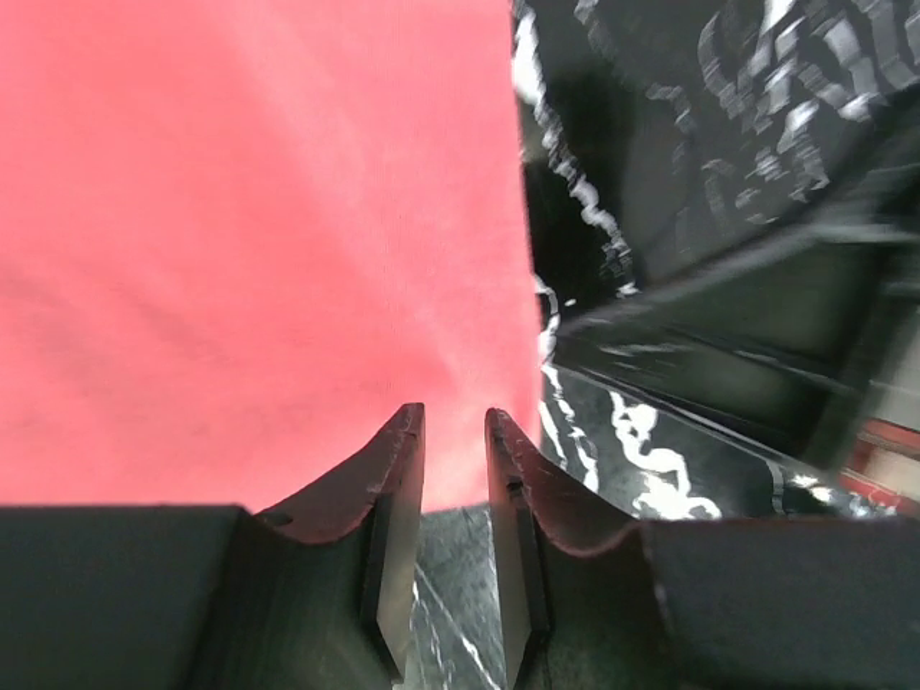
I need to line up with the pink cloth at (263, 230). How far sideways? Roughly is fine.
6 centimetres to the left.
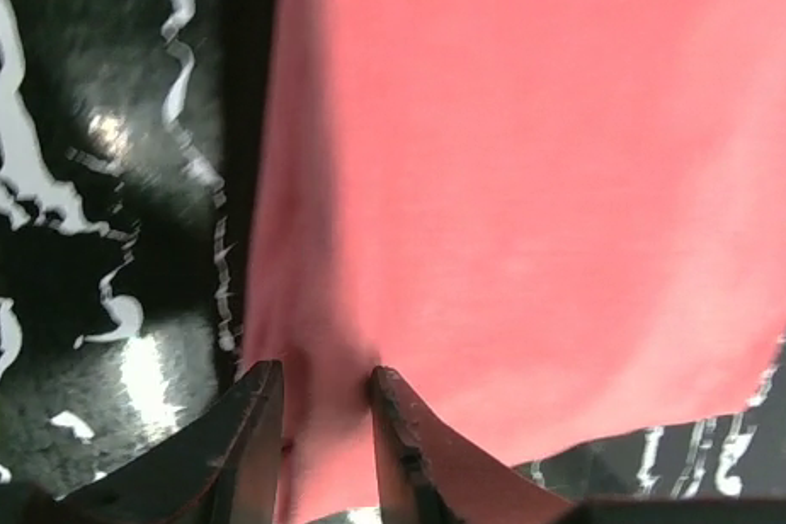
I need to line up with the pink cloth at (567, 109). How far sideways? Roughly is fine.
6 centimetres to the right.
